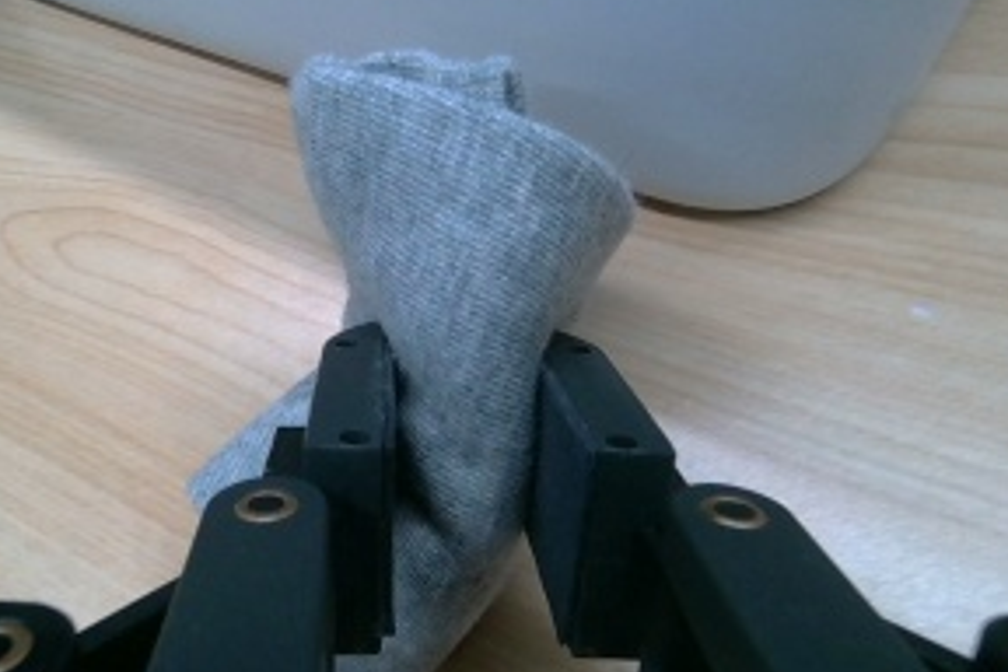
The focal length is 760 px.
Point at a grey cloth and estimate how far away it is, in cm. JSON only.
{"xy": [474, 211], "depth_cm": 7.9}
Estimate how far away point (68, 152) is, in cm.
20.6
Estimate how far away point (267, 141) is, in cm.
19.1
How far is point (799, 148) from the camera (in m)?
0.128
